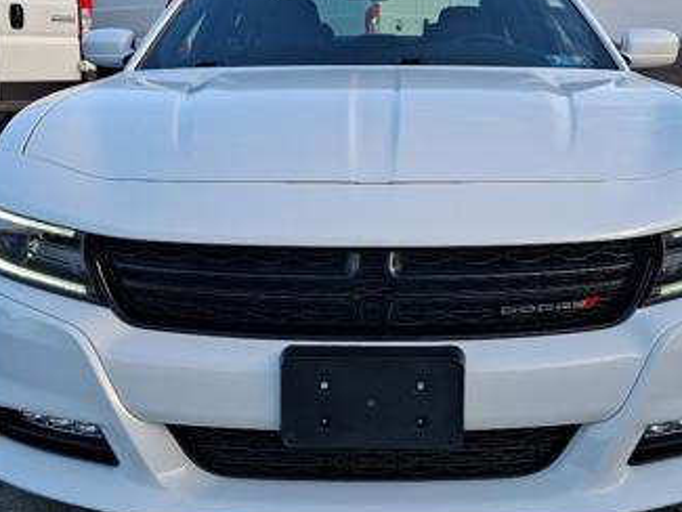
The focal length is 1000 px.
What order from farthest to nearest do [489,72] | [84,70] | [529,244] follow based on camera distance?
1. [84,70]
2. [489,72]
3. [529,244]

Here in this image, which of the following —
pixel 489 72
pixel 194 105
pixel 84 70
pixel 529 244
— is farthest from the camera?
pixel 84 70

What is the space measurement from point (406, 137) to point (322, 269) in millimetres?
421

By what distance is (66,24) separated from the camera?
977 centimetres

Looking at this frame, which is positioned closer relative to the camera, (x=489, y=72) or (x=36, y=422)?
(x=36, y=422)

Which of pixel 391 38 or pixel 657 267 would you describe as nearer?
pixel 657 267

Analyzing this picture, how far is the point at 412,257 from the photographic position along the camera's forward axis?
6.38ft

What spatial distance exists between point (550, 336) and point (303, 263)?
0.50 meters

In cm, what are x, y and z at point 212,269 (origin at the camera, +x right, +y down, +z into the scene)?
(-25, 3, 199)

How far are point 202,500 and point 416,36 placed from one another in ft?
6.14

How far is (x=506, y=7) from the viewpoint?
357 cm

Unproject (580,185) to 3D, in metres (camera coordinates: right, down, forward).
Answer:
(0.49, -0.14, 2.04)

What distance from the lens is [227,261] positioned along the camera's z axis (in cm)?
199

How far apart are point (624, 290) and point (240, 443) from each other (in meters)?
0.83

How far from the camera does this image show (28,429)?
2204mm

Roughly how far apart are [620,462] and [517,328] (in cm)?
35

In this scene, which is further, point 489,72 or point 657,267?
point 489,72

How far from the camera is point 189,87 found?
278cm

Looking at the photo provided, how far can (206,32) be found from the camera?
11.4 feet

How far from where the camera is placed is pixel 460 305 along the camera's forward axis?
76.6 inches

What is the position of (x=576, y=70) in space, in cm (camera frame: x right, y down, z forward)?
(75, -59, 316)

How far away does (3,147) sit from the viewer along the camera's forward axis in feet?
8.18

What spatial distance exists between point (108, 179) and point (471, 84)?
42.3 inches
